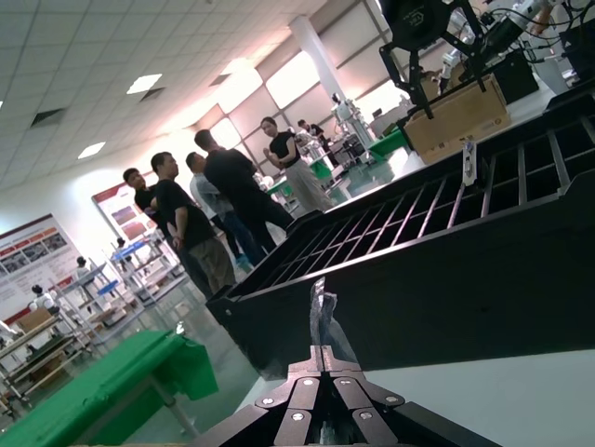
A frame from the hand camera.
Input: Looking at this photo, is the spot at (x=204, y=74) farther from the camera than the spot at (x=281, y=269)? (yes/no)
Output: yes
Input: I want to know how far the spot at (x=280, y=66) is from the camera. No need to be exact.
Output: 24 ft
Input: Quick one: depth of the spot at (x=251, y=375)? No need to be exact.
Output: 7 ft
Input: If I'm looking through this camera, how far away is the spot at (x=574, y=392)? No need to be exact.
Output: 1 ft
